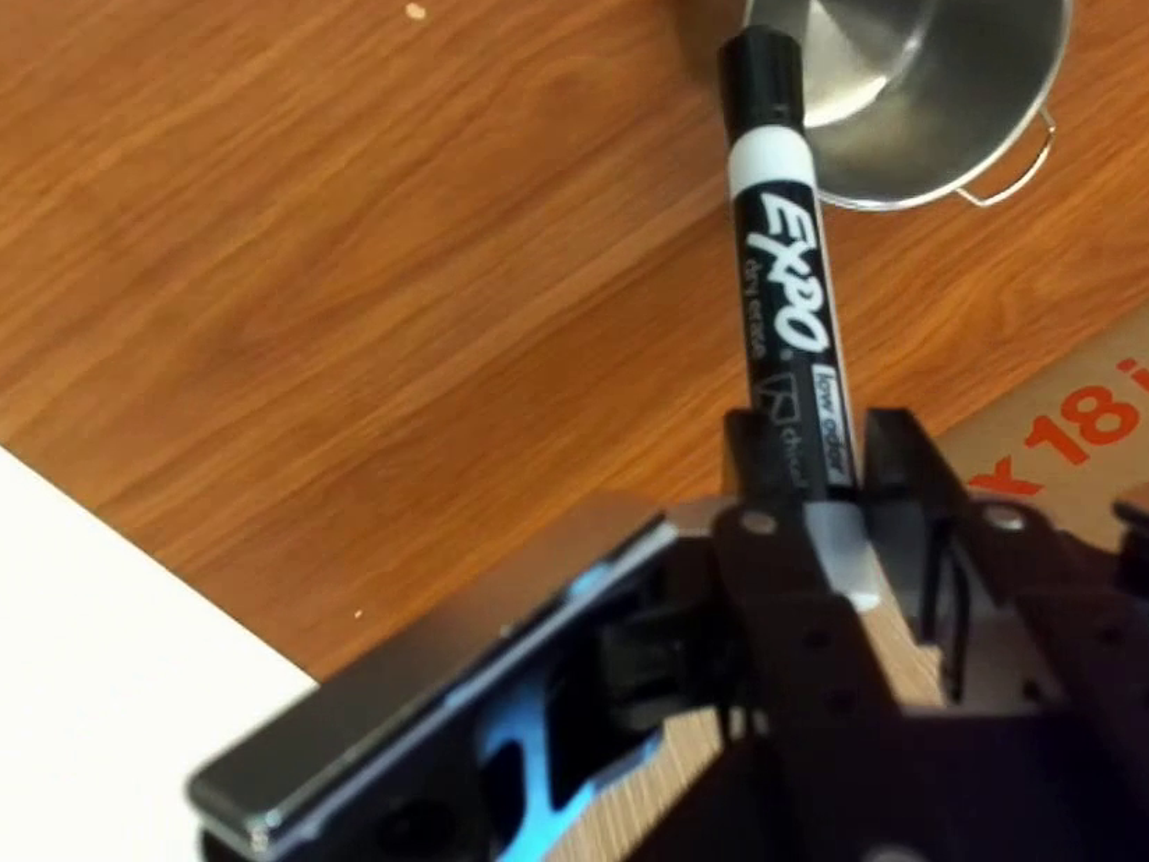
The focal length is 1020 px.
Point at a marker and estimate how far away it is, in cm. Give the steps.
Position in the image: (789, 350)
Endpoints: (743, 328), (834, 314)
Apparent span = sqrt((834 - 743)**2 + (328 - 314)**2) = 92 px
Real span ~ 1.7 cm
Depth = focal length * real span / apparent span = 1020 * 1.7 / 92 = 18.8 cm
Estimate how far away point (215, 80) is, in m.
0.29
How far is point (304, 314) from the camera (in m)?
0.33
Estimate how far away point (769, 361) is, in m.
0.18
